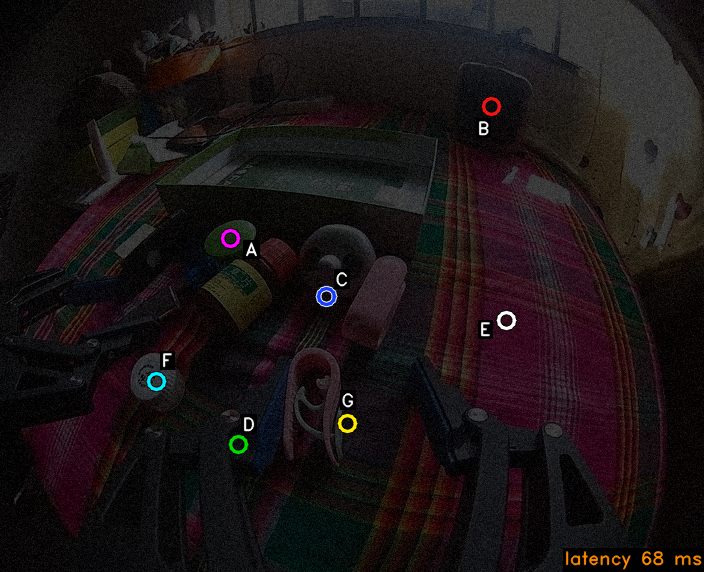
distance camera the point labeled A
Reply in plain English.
Maybe 0.145 m.
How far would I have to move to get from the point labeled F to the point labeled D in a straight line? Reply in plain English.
Around 0.070 m, point to point.
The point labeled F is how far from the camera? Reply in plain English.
Estimated at 0.101 m.
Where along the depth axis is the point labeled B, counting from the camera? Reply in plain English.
It's roughly 0.270 m from the lens.
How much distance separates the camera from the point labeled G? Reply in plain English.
About 0.111 m.
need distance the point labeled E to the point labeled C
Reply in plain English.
It comes to 0.108 m.
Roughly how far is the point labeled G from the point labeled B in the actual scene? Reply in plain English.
About 0.409 m, straight-line.
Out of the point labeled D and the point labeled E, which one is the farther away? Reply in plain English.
Looks like the point labeled E.
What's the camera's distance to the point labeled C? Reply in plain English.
It's roughly 0.155 m from the lens.
